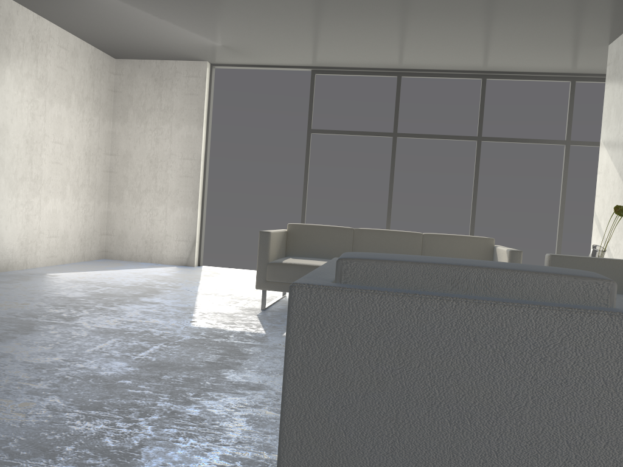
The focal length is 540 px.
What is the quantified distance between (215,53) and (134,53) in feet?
3.35

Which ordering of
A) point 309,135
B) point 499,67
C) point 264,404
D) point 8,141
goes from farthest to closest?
point 309,135 > point 499,67 > point 8,141 > point 264,404

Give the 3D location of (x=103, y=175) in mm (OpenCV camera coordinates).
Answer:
(-2560, -714, 6628)

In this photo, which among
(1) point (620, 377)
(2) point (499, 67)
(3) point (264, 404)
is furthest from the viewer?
(2) point (499, 67)

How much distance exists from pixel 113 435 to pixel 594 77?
6164 mm

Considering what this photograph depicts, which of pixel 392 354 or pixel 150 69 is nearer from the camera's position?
pixel 392 354

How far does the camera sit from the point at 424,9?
176 inches

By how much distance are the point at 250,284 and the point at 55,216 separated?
7.42ft

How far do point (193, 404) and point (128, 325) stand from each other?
4.53 ft

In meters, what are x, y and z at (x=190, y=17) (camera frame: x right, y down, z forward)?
(-1.14, -2.02, 5.06)

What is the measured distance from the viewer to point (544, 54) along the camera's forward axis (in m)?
5.39

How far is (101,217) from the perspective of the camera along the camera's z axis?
6.67 m

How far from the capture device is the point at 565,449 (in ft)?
3.42

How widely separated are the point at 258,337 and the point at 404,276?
2129 mm

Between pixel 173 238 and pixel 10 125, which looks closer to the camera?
pixel 10 125

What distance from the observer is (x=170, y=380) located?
2.27 metres

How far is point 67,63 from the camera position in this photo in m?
5.78

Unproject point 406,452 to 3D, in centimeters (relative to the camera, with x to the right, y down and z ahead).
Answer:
(19, 44, 109)

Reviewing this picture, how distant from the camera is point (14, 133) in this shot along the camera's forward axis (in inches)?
200

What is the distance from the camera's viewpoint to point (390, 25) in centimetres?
488

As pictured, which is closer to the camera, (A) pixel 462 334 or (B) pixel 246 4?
(A) pixel 462 334

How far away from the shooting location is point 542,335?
1.04 metres

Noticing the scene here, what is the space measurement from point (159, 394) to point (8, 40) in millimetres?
4273
